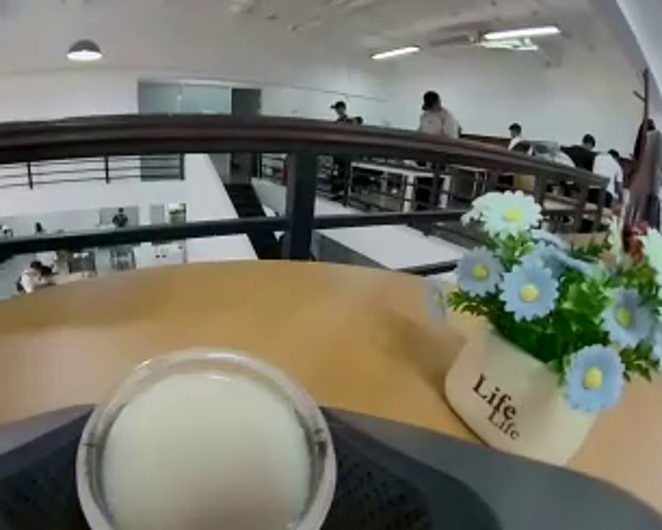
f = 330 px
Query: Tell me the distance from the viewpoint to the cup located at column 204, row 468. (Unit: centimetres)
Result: Somewhere near 6.6 cm.
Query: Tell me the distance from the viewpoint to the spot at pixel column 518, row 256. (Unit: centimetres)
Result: Somewhere near 21.9 cm.
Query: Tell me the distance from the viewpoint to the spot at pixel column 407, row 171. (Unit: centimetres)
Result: Somewhere near 397.2 cm.
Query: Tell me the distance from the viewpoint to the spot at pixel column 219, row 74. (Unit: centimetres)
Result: Somewhere near 503.3 cm.
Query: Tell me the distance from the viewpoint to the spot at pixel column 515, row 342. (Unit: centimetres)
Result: Somewhere near 23.5 cm.
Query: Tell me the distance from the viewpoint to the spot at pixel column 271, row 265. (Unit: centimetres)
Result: Somewhere near 51.8 cm.
